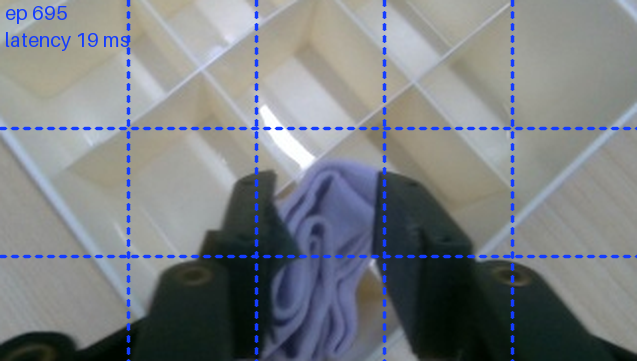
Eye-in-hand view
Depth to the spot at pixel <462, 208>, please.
approximately 206 millimetres
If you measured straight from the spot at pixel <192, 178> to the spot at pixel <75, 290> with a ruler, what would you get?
approximately 74 millimetres
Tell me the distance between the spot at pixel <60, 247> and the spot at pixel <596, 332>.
approximately 258 millimetres
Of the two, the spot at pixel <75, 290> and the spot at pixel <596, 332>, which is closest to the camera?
the spot at pixel <75, 290>
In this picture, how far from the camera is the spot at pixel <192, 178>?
approximately 202 millimetres
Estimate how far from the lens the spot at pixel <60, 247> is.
approximately 189 millimetres
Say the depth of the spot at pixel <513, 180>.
approximately 214 millimetres
